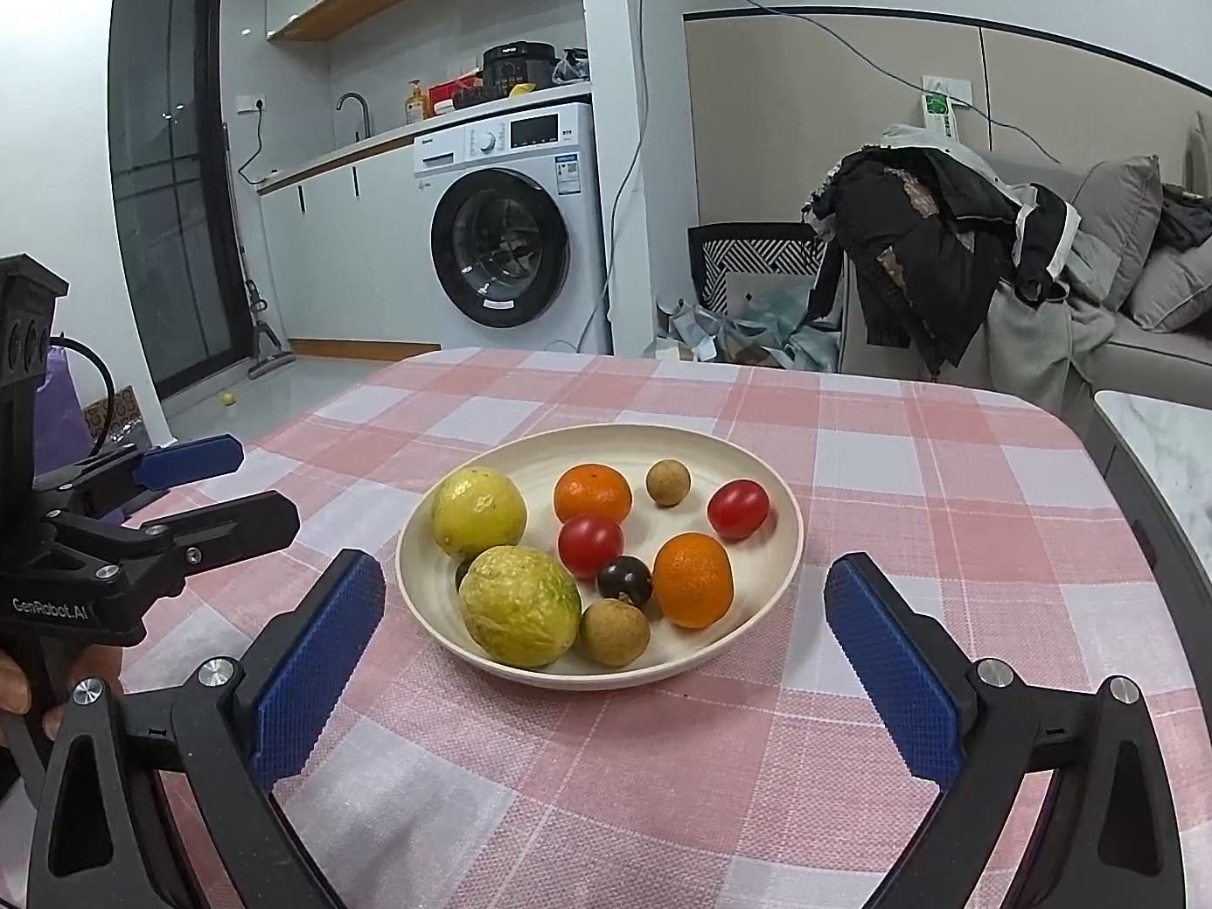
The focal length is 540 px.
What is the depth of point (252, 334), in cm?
206.7
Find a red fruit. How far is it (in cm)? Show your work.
Location: (737, 509)
Edge pixels: (718, 489), (757, 528)
Size in pixels = √((757 - 718)² + (528 - 489)²) = 55 px
Actual size ≈ 2.7 cm
Depth = focal length × actual size / size in pixels = 540 × 2.7 / 55 = 26.5 cm
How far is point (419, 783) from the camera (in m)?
0.15
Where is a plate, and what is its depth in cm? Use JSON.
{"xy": [766, 561], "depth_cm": 23.4}
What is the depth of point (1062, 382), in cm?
78.9
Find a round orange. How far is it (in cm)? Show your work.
Location: (591, 490)
Edge pixels: (553, 494), (630, 491)
Size in pixels = √((630 - 553)² + (494 - 491)²) = 77 px
Actual size ≈ 3.9 cm
Depth = focal length × actual size / size in pixels = 540 × 3.9 / 77 = 27.4 cm
